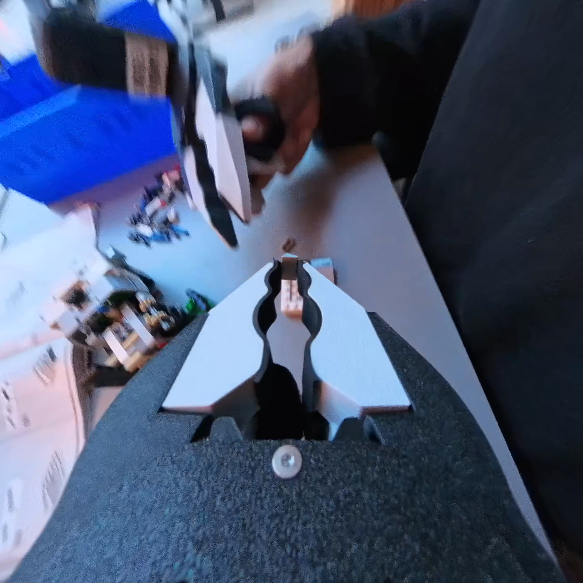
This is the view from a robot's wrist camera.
Between the spot at pixel [42, 165] and the spot at pixel [502, 431], the one closer to the camera is the spot at pixel [502, 431].
Between the spot at pixel [560, 520] and the spot at pixel [344, 354], the one closer to the camera is the spot at pixel [344, 354].
The distance separating the spot at pixel [270, 100] and the spot at pixel [502, 431] is roughly 11 inches.
In camera coordinates, the spot at pixel [270, 100] has a depth of 7 inches.
The direct distance between the spot at pixel [137, 357] and the spot at pixel [560, 520] works out to 12 inches.
